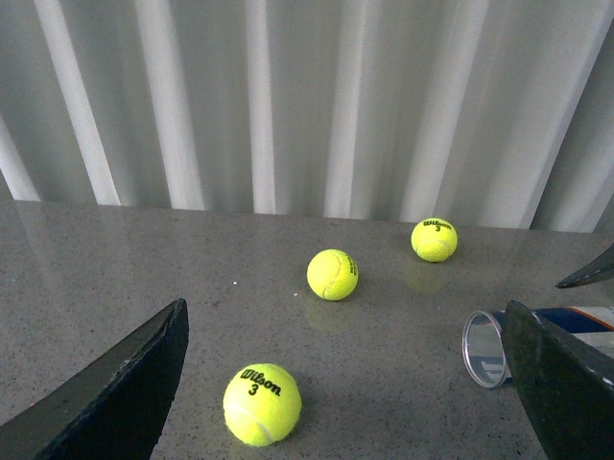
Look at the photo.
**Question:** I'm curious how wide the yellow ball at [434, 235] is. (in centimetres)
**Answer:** 7

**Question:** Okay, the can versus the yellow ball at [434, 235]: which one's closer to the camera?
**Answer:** can

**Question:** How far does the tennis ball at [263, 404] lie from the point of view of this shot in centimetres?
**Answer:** 31

